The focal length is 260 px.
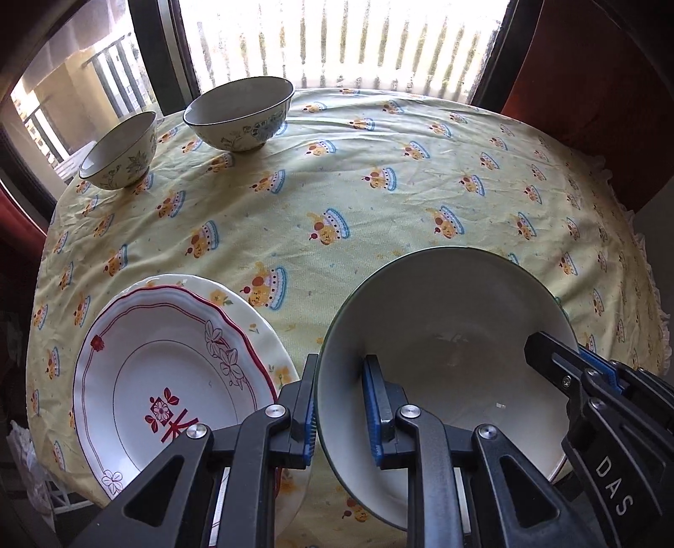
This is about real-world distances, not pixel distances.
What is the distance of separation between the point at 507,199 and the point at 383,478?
326 millimetres

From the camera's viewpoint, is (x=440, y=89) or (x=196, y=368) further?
(x=440, y=89)

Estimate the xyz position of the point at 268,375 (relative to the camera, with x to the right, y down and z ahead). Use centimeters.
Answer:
(-3.7, 4.2, 12.7)

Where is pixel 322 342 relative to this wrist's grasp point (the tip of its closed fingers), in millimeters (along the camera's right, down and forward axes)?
(-13, 0, 57)

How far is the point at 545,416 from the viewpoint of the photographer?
0.288ft

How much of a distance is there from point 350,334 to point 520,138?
51.3cm

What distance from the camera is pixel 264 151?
0.864ft

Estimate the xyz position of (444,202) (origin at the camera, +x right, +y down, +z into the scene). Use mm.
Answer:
(110, -97, 246)

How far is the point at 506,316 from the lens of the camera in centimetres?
10.9

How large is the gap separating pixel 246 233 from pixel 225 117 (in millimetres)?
173

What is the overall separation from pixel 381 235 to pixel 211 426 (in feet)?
0.66

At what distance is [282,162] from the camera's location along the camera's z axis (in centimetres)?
25.3

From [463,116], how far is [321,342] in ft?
1.43

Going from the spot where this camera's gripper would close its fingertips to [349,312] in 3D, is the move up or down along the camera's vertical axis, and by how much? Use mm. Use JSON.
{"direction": "up", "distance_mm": 28}

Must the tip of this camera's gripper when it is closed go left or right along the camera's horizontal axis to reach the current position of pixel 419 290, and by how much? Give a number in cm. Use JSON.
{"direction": "right", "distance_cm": 3.4}

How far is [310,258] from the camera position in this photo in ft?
0.70

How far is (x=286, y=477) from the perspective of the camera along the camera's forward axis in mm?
116

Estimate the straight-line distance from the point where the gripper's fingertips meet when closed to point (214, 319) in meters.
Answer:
0.07

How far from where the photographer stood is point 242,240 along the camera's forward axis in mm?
212

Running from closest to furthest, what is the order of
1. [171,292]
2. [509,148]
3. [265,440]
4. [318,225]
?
[265,440] < [171,292] < [318,225] < [509,148]

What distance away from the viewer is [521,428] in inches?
3.74

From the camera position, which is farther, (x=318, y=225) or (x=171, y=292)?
(x=318, y=225)

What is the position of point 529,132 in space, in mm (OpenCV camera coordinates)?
(393, -334, 347)

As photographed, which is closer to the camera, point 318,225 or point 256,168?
point 318,225

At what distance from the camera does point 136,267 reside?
0.20m

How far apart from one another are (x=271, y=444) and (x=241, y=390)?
0.243 feet

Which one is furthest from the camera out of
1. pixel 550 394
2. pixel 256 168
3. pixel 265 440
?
pixel 256 168
